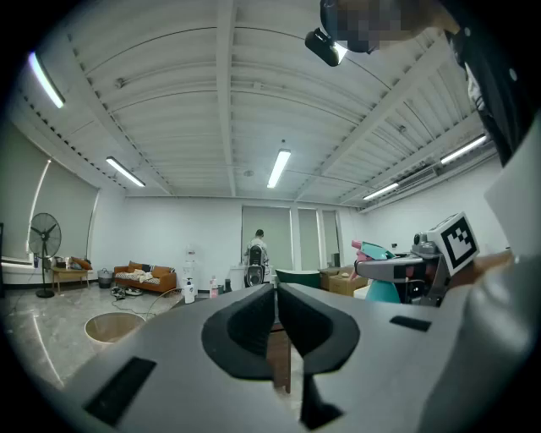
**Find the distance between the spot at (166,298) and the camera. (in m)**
Looks like 2.123m.

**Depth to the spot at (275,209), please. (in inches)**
The spot at (275,209) sits about 161.3in away.

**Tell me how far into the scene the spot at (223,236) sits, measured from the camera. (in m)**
Depth: 3.469m.

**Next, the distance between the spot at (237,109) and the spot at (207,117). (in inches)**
That's roughly 17.2in.

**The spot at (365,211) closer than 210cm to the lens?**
nope

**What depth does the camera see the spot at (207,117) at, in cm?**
Roughly 138.4cm.

